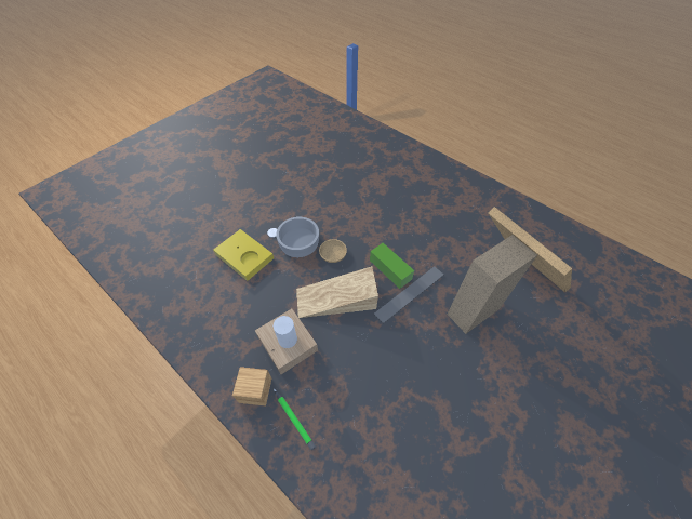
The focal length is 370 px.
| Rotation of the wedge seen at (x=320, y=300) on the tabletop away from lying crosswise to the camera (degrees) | 7° |
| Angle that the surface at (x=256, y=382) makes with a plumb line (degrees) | 90° |
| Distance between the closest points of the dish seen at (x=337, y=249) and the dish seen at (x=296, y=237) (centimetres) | 0.8 centimetres |
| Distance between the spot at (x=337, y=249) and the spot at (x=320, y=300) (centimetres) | 12.4 centimetres |
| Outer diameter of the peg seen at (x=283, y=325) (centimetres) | 3.0 centimetres |
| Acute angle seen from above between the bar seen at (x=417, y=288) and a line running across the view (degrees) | 40° |
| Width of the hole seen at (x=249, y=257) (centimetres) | 3.4 centimetres |
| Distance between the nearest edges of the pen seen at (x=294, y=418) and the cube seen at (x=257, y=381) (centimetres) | 0.7 centimetres |
